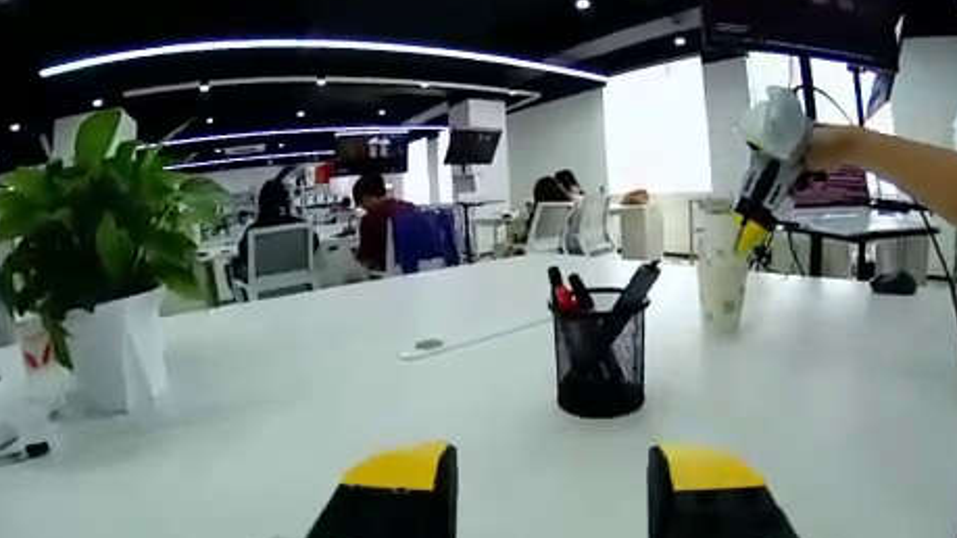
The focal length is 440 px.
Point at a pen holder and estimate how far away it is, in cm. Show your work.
Position in the image: (599, 343)
Edge pixels: (557, 353), (643, 353)
Size in the image = 643 - 557 = 86 px
Physical size ≈ 7.3 cm
Depth = focal length × physical size / size in the image = 440 × 7.3 / 86 = 37.3 cm
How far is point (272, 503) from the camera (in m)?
0.229
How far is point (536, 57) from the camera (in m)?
4.998
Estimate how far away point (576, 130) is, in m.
5.503
